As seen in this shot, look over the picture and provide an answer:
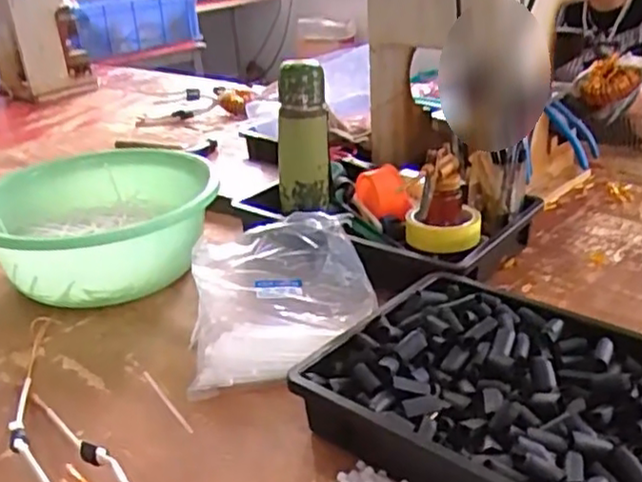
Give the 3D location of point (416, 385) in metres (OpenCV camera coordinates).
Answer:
(0.080, 0.120, 0.568)

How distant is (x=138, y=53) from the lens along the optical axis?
92.06 inches

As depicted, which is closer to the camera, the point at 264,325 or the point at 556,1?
the point at 264,325

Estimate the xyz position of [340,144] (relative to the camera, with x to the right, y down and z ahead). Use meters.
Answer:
(0.033, -0.163, 1.150)

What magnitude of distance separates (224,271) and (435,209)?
0.280 metres

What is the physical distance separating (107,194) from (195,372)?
40.3cm

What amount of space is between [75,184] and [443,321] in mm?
604

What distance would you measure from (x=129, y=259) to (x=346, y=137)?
48.0cm

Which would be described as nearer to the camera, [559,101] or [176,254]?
[176,254]

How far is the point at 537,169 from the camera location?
107.2 centimetres

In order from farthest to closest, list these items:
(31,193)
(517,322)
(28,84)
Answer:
(28,84) → (31,193) → (517,322)

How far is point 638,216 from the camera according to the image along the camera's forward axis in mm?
988

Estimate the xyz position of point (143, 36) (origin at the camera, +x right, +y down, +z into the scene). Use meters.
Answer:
(-0.613, -0.705, 2.358)

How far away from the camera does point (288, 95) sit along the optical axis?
0.839 m

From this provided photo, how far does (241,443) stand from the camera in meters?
0.604

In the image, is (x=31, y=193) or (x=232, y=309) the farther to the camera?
(x=31, y=193)

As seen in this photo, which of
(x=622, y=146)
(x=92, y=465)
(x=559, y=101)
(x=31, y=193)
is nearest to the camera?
(x=92, y=465)

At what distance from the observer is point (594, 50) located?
1.048 metres

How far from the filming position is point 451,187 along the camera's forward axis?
85.1 cm

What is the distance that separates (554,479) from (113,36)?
2.286m

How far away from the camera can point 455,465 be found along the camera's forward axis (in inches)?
19.21

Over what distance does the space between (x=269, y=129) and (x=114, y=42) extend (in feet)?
4.647

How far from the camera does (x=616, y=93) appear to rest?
3.492 ft
